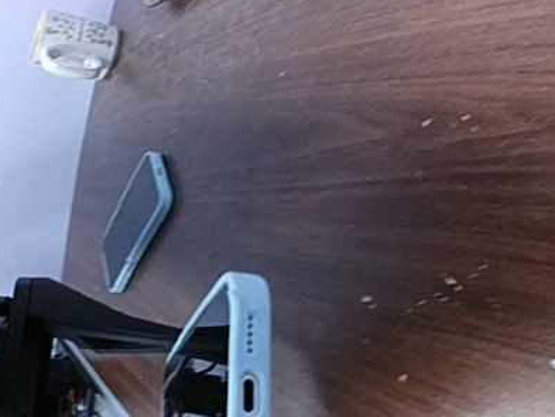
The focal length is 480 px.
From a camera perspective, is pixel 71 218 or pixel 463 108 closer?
pixel 463 108

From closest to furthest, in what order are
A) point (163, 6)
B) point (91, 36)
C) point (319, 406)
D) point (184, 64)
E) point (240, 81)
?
point (319, 406)
point (240, 81)
point (184, 64)
point (163, 6)
point (91, 36)

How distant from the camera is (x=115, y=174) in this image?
0.57 meters

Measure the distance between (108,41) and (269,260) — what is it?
19.75 inches

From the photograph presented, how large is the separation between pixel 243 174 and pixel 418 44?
0.16 metres

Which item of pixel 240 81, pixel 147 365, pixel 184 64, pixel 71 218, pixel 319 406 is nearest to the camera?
pixel 319 406

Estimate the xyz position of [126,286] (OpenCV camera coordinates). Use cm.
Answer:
(-15.9, 8.1, 48.3)

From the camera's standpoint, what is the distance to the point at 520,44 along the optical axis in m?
0.18

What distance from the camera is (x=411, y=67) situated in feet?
0.76

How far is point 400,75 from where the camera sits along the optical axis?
0.780 ft

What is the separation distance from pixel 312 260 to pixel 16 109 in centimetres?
67.2

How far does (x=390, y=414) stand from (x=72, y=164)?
72.6 cm

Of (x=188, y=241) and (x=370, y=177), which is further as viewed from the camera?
(x=188, y=241)

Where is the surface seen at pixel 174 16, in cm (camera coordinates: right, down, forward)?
(-11.1, -21.7, 50.0)

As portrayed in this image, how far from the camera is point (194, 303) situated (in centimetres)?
36.4

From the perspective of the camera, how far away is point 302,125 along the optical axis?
29.4 cm

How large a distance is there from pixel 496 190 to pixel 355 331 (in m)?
0.10

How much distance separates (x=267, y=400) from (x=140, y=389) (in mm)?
360

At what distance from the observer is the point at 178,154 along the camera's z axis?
43.0cm

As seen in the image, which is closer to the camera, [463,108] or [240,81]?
[463,108]

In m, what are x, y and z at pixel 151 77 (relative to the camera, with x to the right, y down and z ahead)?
(-0.141, -0.152, 0.522)

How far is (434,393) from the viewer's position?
191mm

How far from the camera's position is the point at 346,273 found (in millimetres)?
246
